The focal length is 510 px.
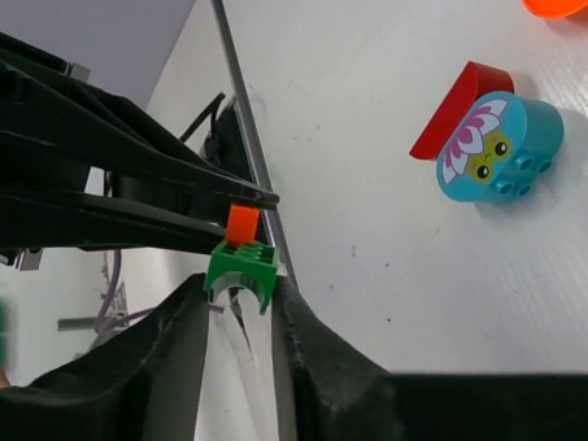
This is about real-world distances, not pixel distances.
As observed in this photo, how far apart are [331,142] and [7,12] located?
0.480m

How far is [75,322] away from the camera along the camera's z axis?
6.714 ft

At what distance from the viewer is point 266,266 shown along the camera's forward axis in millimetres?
130

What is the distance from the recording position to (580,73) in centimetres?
26.6

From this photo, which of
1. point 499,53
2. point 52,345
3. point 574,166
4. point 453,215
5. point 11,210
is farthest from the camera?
point 52,345

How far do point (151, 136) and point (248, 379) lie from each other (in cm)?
41.8

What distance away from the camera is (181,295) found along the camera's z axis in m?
0.119

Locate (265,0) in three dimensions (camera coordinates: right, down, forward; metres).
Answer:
(-0.031, -0.234, 0.539)

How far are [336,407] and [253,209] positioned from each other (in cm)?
10.4

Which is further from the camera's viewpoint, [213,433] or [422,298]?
[213,433]

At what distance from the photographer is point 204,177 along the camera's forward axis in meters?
0.147

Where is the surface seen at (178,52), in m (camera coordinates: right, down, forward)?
(-0.167, -0.243, 0.724)

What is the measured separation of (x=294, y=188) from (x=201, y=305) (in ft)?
1.168

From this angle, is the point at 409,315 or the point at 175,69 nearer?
the point at 409,315

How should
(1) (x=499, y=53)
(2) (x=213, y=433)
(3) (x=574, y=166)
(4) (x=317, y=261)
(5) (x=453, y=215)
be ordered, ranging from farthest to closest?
(2) (x=213, y=433)
(4) (x=317, y=261)
(5) (x=453, y=215)
(1) (x=499, y=53)
(3) (x=574, y=166)

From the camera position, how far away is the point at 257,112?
54.4 centimetres

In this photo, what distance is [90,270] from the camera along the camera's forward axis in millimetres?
2416

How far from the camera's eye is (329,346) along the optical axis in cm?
9.0

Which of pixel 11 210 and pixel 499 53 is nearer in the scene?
pixel 11 210

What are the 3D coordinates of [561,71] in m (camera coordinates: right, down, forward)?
(0.139, -0.078, 0.274)

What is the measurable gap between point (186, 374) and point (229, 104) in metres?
0.500

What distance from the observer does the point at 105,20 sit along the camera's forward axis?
669 mm

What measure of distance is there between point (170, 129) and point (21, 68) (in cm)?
60.8
